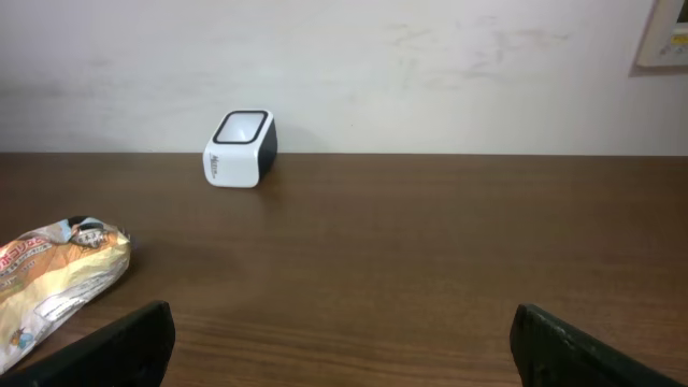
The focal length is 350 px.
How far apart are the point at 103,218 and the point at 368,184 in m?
0.382

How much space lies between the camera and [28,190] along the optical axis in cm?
58.1

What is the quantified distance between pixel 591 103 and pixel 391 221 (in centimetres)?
39.9

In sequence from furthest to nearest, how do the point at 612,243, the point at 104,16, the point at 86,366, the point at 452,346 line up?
the point at 104,16
the point at 612,243
the point at 452,346
the point at 86,366

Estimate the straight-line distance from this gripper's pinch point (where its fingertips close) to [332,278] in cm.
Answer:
26.8

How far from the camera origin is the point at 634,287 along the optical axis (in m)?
0.326

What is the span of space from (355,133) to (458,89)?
7.45 inches

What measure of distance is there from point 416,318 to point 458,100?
0.402 m

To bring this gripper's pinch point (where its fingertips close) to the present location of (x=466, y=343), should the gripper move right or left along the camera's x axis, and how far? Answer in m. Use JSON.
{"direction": "right", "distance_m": 0.102}

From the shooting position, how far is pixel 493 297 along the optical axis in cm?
32.5

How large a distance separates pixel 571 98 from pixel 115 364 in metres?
0.666

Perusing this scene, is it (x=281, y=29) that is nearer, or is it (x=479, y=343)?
(x=479, y=343)

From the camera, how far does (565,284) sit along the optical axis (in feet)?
1.097

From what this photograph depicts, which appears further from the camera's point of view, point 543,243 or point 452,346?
point 543,243

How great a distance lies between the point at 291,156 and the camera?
0.649m

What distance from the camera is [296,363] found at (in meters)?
0.275

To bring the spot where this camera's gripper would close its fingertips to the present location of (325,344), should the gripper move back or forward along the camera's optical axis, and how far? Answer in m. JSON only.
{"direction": "forward", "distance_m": 0.194}

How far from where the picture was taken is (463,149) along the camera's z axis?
0.622 metres

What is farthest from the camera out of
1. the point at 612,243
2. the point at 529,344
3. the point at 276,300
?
the point at 612,243

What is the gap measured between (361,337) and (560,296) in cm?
19.0

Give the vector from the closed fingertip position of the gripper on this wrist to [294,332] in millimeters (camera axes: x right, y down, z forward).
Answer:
(-40, 87, 207)

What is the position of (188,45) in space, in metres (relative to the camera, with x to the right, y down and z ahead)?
(-0.262, -0.252, 0.597)

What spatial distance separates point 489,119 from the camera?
58.9cm

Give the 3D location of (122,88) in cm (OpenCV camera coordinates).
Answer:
(-41.3, -19.5, 65.3)

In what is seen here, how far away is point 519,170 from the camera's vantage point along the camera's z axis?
55.3cm

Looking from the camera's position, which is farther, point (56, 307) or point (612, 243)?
point (612, 243)

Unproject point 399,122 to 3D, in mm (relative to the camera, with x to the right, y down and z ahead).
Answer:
(103, -123, 612)
